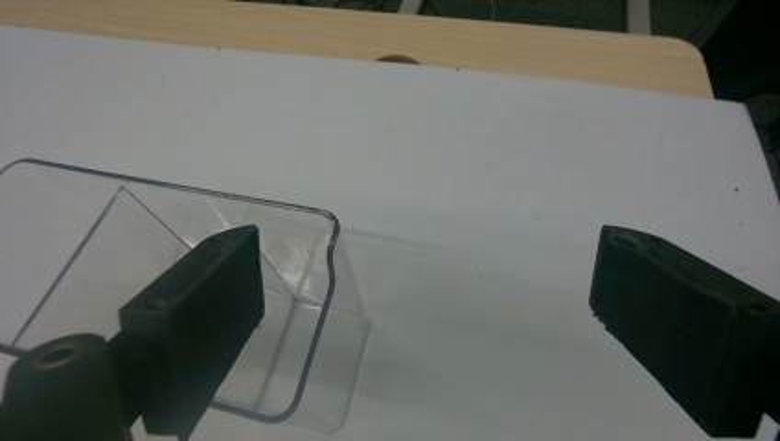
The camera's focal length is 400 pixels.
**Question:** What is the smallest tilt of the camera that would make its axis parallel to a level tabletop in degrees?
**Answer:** 60 degrees

